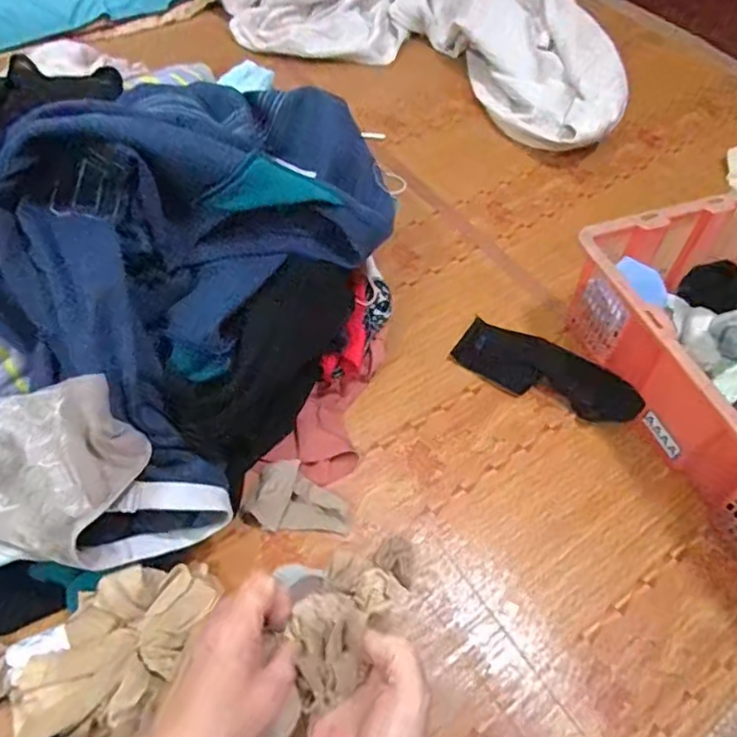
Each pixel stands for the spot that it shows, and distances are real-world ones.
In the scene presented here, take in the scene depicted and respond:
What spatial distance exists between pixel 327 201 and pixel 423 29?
2.645 ft

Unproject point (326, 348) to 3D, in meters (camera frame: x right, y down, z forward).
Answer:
(-0.051, -0.024, 0.737)

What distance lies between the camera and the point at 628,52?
1245mm

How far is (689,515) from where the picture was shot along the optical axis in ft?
2.34

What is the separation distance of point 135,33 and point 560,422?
3.720 ft

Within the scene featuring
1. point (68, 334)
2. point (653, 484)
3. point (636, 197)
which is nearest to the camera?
point (68, 334)

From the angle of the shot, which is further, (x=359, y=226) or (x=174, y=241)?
(x=359, y=226)

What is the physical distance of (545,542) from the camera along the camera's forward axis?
69.6 cm

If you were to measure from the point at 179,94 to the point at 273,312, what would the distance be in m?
0.24

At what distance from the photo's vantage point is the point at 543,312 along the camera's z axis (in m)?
0.89

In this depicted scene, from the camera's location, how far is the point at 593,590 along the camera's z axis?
0.67 meters

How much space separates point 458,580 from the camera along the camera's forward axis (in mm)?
665

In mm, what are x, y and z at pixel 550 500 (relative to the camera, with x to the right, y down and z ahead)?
(215, 155, 725)

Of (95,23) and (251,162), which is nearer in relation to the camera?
(251,162)

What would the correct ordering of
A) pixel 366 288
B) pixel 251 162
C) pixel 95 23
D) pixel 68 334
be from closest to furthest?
pixel 68 334 < pixel 251 162 < pixel 366 288 < pixel 95 23

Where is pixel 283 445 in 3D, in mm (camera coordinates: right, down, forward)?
(-100, 91, 725)

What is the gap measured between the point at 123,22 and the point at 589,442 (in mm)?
1202

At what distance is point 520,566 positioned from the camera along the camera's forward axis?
680 millimetres

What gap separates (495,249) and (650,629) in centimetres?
56.2

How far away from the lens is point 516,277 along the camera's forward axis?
92.4cm

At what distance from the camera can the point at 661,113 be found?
1181 mm

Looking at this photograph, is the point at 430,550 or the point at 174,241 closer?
the point at 174,241

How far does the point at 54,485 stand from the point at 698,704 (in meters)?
0.65
